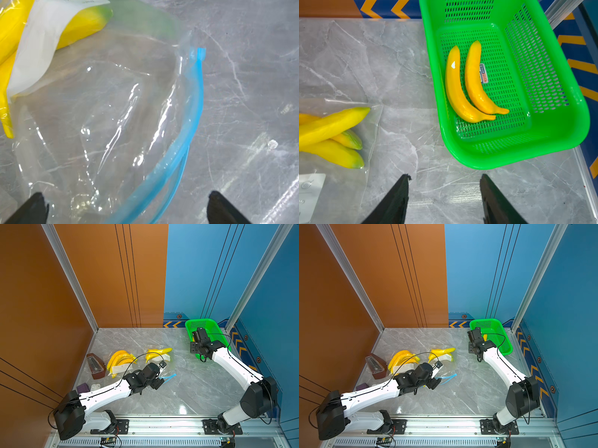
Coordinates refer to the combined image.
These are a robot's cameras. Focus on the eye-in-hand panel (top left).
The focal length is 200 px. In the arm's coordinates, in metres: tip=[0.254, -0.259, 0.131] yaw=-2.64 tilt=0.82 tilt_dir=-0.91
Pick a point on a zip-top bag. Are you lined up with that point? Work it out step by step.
Zip-top bag: at (95, 131)
Going straight down, the gripper lands at: (147, 181)
Offset right in the picture ~ -0.058 m
Offset up in the picture ~ 0.050 m
Picture right, in the arm's axes = (cos(yaw), sin(yaw)) = (cos(-2.64), sin(-2.64)) = (-0.877, -0.481)
Picture up, in the arm's axes = (-sin(yaw), cos(yaw)) = (0.481, -0.877)
Move = offset right * picture right + offset up * picture up = -0.058 * (-0.877, -0.481) + 0.050 * (0.481, -0.877) = (0.075, -0.016) m
Target = tip + move = (0.254, -0.259) + (0.075, -0.016) = (0.329, -0.275) m
Length of the move = sqrt(0.075**2 + (-0.016)**2) = 0.077 m
Lined up (within 0.02 m)? 0.077 >= 0.02, so no
